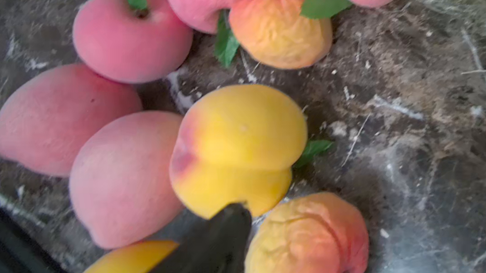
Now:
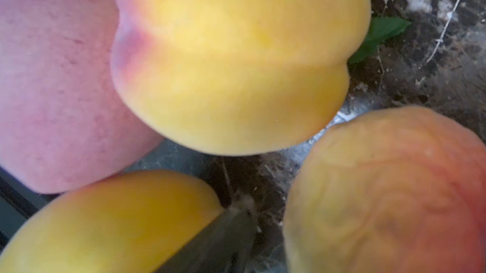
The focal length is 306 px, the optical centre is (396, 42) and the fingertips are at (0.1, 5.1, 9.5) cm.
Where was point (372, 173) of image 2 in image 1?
[293, 225]
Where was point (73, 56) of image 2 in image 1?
[145, 164]
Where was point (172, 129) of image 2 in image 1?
[196, 203]
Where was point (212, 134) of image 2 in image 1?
[216, 205]
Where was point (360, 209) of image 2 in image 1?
[284, 241]
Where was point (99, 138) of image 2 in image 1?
[147, 212]
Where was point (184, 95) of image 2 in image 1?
[208, 184]
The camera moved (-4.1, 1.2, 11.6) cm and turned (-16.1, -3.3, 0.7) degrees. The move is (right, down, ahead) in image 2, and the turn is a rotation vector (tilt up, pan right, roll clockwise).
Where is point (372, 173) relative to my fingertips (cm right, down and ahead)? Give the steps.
Match in image 1: (293, 225)
Lens distortion: small, but non-square pixels can throw off triangulation
Depth by eye: about 8.1 cm
Right of the camera: about -0.6 cm
Down from the camera: about 3.3 cm
Offset = (right, down, depth) - fingertips = (-0.6, 3.3, 8.1) - (0.1, 5.1, 9.5) = (-0.7, -1.8, -1.4) cm
Between the fingers? no
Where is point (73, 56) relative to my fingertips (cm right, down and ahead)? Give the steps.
Match in image 1: (145, 164)
Lens distortion: small
With the camera's turn undone = (145, 164) rotated by (16.1, 3.3, -0.7) degrees = (189, 72)
Shift in x = 189 - 73 = 116 px
Pixels from centre = 189 - 396 = -207 px
Depth = (focal length * move right - pixels from centre * move ahead) / shift = (306 * (-4.1) - (-207) * 11.6) / 116 = (-1254.6 - (-2401.2)) / 116 = 1146.6 / 116 = 9.9 cm
Right of the camera = (x - centre x) * depth / focal length = (73 - 396) * 9.9 / 306 = -10.5 cm
Down from the camera = (y - centre y) * depth / focal length = (56 - 42) * 9.9 / 306 = 0.5 cm
Offset = (right, down, depth) - fingertips = (-10.5, 0.5, 9.9) - (0.1, 5.1, 9.5) = (-10.6, -4.6, 0.4) cm
Between the fingers? no
